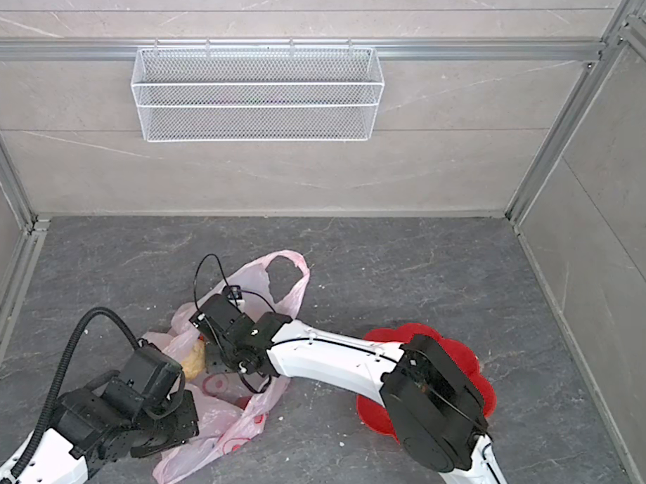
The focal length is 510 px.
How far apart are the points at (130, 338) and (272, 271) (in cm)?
48.0
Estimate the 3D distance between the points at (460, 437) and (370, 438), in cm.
36.2
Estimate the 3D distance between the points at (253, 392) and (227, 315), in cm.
14.2
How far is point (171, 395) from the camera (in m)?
0.706
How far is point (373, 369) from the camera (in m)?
0.569
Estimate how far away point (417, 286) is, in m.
1.108
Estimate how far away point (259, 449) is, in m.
0.884
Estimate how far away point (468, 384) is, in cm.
57.3
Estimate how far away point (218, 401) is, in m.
0.840
